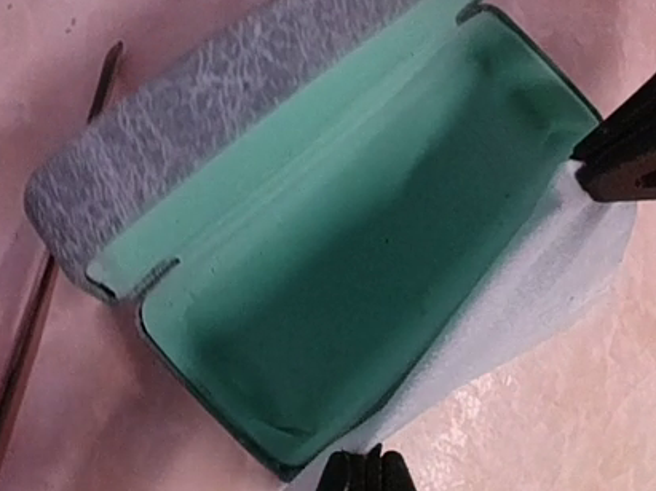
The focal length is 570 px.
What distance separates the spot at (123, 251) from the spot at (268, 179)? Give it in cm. 8.0 cm
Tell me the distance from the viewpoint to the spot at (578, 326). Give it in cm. 18.7 cm
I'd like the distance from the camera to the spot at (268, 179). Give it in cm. 16.2 cm
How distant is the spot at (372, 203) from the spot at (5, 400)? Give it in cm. 12.5 cm
